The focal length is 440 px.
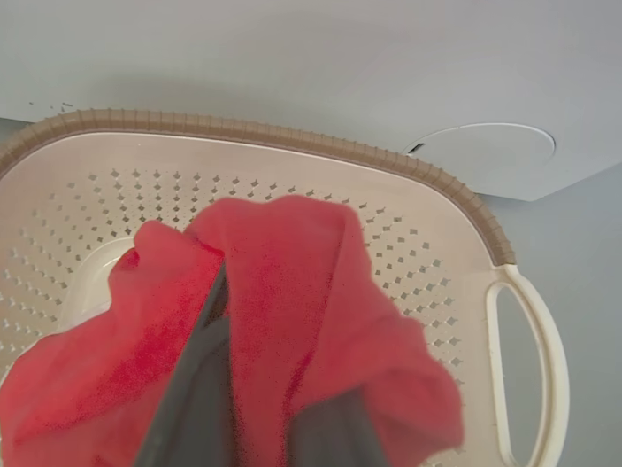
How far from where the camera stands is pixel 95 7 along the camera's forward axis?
0.225m

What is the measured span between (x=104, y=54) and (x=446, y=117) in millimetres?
231

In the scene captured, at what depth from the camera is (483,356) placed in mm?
272

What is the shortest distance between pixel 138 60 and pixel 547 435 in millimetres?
308

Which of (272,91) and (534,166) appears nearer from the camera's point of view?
(272,91)

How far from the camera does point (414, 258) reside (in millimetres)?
321

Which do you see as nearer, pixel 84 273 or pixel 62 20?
pixel 62 20

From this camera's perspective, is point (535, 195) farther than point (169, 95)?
Yes

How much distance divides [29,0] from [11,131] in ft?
0.599

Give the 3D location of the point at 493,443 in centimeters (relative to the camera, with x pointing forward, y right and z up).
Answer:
(25.0, 10.1, -11.7)

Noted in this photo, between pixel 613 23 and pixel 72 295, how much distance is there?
381 millimetres

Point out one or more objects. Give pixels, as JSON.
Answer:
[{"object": "cloth", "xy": [328, 282]}]

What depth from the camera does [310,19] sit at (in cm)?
23.1

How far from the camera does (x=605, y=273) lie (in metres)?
0.487

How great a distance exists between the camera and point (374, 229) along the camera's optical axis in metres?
0.319

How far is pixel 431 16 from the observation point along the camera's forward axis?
0.747 ft

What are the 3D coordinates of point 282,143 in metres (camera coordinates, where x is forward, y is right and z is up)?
(0.263, -0.018, 0.054)

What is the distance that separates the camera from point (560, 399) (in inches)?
8.73
